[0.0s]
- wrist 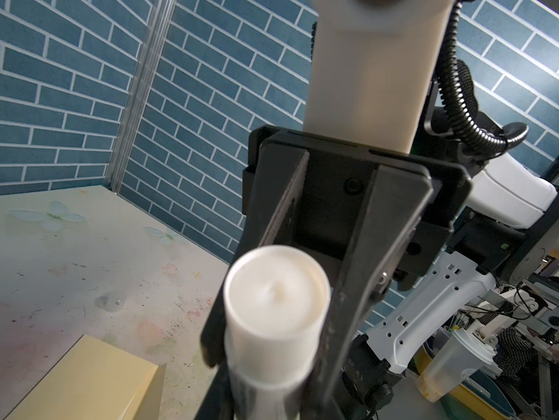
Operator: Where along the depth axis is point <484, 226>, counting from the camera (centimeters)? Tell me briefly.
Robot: The depth is 36.2 centimeters.
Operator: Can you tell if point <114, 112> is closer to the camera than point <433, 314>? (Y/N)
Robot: N
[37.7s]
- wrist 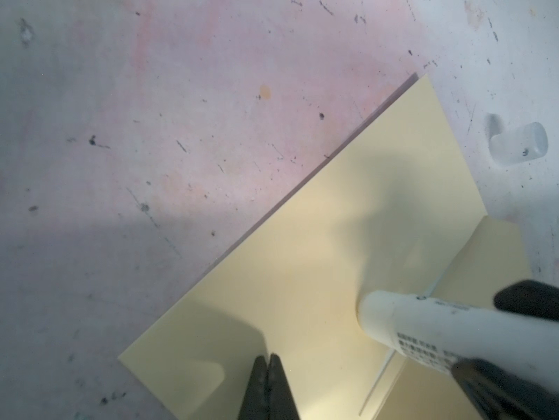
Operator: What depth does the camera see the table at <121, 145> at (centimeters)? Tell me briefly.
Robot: Looks like 8.4 centimeters.
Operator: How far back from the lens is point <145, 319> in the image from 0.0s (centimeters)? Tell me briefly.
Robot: I'd estimate 38.0 centimeters.
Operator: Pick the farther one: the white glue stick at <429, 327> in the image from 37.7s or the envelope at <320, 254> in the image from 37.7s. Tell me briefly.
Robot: The envelope sits farther back.
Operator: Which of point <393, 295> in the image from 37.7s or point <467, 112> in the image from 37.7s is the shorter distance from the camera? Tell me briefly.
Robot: Point <393, 295> in the image from 37.7s.
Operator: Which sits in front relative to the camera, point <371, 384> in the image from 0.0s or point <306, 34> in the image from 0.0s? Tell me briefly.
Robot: It's point <371, 384> in the image from 0.0s.
